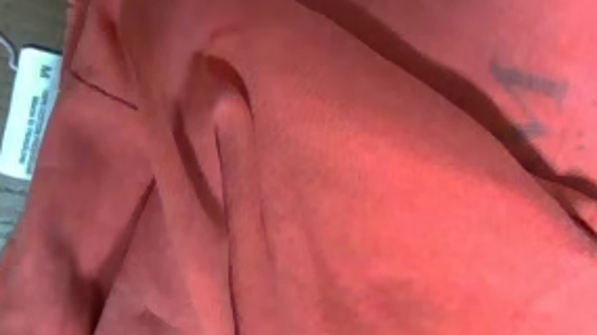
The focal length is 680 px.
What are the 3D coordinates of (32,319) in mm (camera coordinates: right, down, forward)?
(-66, 37, 161)

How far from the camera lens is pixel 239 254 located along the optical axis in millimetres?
164

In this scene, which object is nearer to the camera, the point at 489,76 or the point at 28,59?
the point at 28,59

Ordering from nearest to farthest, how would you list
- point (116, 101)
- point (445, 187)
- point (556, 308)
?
1. point (116, 101)
2. point (445, 187)
3. point (556, 308)

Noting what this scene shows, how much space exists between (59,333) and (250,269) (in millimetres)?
50

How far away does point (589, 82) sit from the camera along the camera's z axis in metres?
0.188

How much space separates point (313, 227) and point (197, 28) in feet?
0.184

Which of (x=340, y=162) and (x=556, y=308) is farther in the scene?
(x=556, y=308)

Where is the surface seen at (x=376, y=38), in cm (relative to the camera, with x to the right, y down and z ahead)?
(1.9, -3.2, 17.5)

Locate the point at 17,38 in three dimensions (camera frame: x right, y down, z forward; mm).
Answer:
(-68, -31, 158)

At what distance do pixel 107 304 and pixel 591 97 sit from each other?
13.7 centimetres

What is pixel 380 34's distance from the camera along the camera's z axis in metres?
0.175

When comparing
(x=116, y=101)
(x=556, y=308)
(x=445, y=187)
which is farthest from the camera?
(x=556, y=308)

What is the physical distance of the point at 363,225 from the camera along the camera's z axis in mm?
173

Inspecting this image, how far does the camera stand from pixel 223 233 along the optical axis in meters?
0.162

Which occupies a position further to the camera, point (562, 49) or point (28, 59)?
point (562, 49)

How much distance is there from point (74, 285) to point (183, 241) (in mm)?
30

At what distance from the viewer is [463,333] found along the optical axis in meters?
0.191

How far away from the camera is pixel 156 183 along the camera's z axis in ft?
0.515

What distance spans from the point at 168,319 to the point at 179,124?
4.9 cm

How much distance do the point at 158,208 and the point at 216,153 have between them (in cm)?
1.9

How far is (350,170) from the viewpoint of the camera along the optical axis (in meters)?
0.167

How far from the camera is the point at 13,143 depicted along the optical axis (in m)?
0.162
